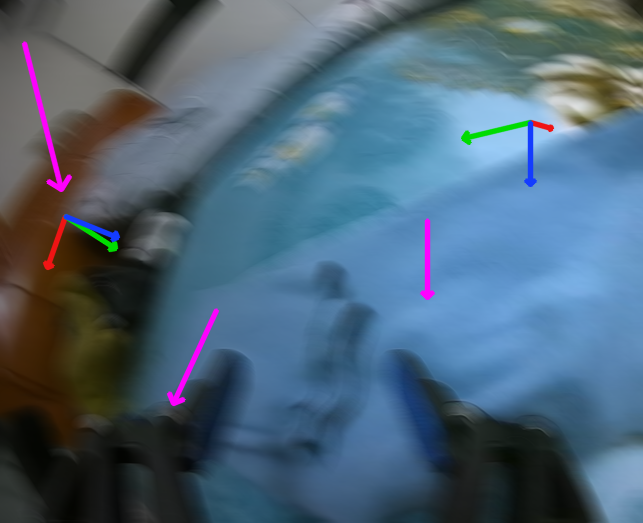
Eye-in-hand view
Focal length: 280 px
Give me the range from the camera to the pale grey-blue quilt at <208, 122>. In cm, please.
64.2 cm
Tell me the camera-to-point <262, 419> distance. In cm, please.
14.1 cm
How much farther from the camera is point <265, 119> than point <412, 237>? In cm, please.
37.5 cm
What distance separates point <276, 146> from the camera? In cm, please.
41.6 cm
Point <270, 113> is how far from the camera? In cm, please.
51.1 cm
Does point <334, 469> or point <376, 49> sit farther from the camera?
point <376, 49>
